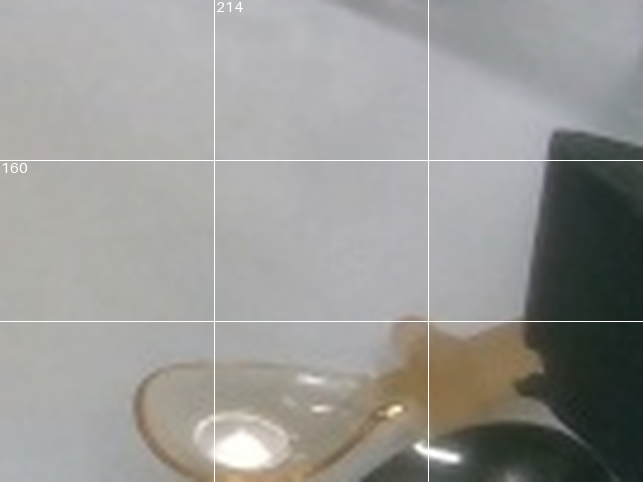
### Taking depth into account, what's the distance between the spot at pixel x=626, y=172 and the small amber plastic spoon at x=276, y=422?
115 mm.

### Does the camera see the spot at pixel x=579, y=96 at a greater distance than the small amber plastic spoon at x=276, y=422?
Yes.

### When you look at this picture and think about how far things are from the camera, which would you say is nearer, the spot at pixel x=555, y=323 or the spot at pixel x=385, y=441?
The spot at pixel x=555, y=323.

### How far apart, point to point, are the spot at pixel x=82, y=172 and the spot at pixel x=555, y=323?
152 mm.

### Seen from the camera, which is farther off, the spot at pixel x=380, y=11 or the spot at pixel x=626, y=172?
The spot at pixel x=380, y=11.

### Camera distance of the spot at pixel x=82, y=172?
238 mm.

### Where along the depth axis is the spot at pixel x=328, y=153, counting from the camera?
239 mm.

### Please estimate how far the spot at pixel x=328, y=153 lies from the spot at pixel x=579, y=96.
58 mm.

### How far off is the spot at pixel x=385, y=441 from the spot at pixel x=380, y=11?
117 mm.

